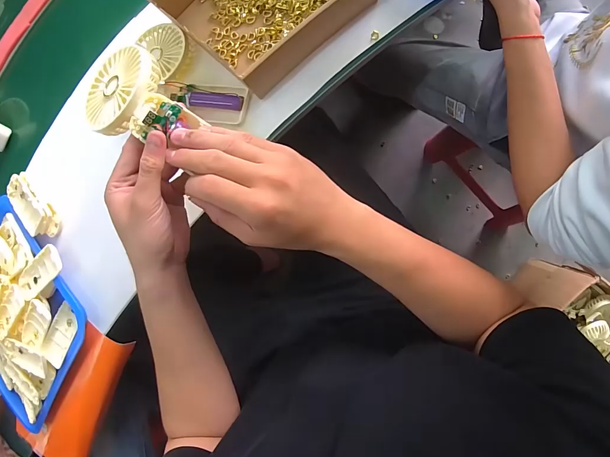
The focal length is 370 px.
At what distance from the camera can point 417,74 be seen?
1.968 ft

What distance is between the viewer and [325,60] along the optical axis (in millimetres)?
391

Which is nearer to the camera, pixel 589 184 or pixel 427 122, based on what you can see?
pixel 589 184

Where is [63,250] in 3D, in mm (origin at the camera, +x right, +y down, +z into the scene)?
(-369, 23, 465)

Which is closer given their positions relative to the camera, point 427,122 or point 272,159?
point 272,159

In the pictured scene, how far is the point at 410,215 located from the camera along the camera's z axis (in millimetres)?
1101

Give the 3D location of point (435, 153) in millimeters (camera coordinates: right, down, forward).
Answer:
(390, -235, 1041)

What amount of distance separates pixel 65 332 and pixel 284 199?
43.2 cm

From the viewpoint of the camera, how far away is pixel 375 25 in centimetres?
37.6

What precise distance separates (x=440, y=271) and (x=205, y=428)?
1.030 ft

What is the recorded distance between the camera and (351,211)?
1.049 ft

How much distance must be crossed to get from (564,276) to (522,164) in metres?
0.635

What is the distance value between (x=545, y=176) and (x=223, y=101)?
13.71 inches

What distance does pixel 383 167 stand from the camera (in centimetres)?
112.5

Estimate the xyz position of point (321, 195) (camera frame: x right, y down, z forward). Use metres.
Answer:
(0.013, -0.027, 0.299)

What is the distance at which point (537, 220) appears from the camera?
1.018 ft

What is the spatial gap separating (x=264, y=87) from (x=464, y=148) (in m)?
0.803

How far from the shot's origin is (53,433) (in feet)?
1.629

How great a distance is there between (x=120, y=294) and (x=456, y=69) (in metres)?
0.633

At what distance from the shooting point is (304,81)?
395mm
